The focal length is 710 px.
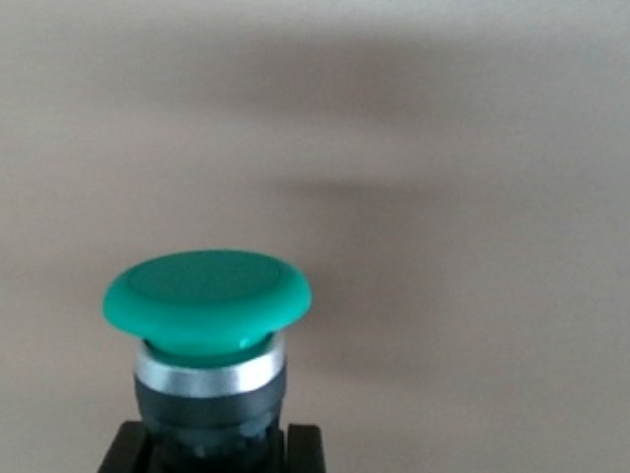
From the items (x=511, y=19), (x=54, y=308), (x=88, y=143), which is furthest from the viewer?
(x=54, y=308)

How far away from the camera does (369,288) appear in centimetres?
29.7

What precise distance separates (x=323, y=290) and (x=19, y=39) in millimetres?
159

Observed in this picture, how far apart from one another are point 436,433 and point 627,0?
0.623ft

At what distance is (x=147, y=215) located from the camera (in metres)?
0.292

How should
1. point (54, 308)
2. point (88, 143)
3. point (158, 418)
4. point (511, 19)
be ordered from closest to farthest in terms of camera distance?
point (158, 418) < point (511, 19) < point (88, 143) < point (54, 308)

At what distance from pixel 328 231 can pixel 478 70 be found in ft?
0.279

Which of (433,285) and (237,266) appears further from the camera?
(433,285)

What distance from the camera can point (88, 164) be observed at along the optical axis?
287 mm

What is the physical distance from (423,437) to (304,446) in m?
0.184

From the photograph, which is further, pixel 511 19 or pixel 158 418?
pixel 511 19

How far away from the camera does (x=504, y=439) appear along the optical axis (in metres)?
0.316

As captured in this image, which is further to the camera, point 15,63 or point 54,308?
point 54,308

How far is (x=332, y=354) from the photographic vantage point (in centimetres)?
30.8

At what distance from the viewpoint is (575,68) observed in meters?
0.263

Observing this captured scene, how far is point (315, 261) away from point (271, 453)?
0.518ft

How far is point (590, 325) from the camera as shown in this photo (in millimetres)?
296

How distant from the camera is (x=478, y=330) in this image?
0.983 ft

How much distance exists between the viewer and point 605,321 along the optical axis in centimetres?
29.5

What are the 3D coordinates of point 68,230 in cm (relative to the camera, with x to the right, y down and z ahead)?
(-10.5, -0.3, 29.7)

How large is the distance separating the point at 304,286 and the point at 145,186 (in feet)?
0.552

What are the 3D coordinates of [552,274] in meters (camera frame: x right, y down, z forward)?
(0.094, 0.015, 0.290)

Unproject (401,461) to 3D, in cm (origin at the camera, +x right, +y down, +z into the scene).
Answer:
(3.8, 10.0, 32.3)
